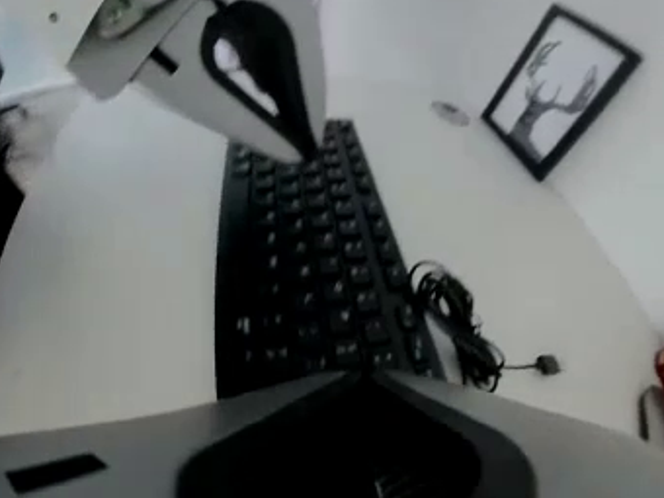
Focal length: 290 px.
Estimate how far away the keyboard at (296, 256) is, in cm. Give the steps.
Actual span ≈ 11.9 cm
Edges: (217, 264), (398, 246)
Span in pixels = √((398 - 217)² + (264 - 246)²) = 182 px
Distance from the camera = focal length · actual span / span in pixels = 290 · 11.9 / 182 = 19.0 cm
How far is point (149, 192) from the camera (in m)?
0.212
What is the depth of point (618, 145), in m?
0.284
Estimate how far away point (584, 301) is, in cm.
25.3
